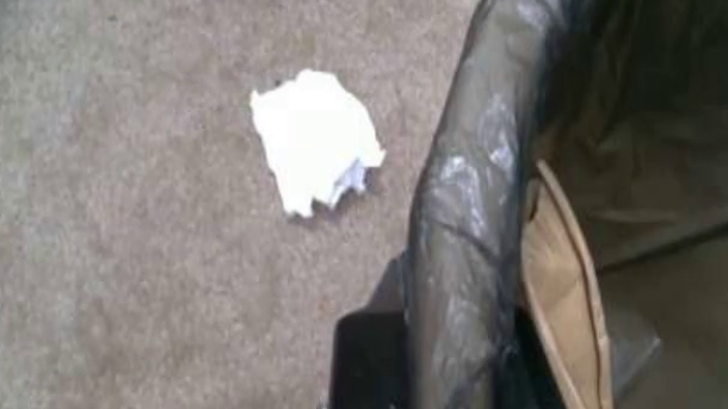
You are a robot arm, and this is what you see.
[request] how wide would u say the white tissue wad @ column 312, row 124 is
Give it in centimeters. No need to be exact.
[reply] Around 9 cm, I'd say.
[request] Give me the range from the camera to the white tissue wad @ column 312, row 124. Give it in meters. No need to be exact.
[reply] 0.49 m, roughly.
